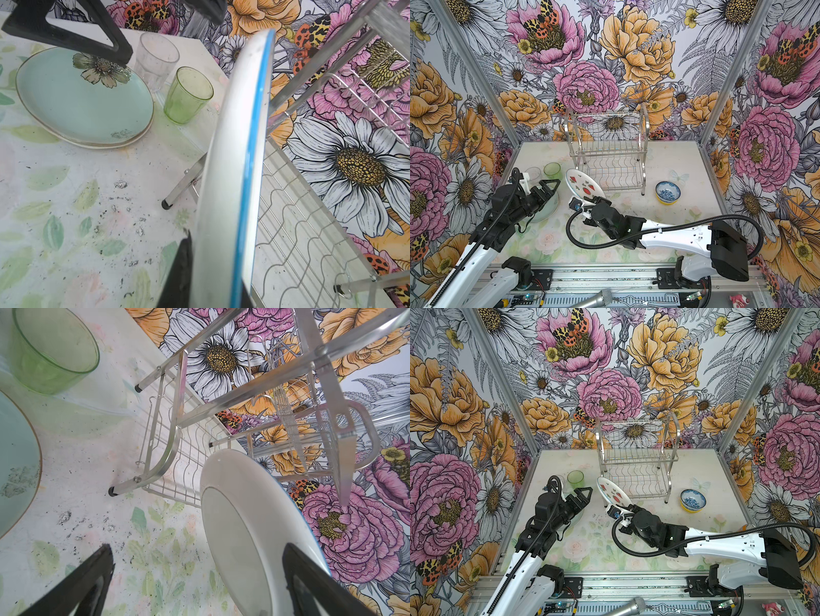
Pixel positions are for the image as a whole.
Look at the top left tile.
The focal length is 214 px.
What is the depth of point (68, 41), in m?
0.148
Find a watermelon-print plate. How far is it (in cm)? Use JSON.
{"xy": [234, 156], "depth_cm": 6.7}
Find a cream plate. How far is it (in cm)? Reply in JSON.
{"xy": [117, 144], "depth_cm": 32.5}
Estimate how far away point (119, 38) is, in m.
0.173
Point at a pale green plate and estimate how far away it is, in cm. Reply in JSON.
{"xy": [86, 104], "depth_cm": 36.5}
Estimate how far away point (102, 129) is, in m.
0.346
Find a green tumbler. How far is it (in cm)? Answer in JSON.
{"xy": [188, 95], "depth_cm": 38.8}
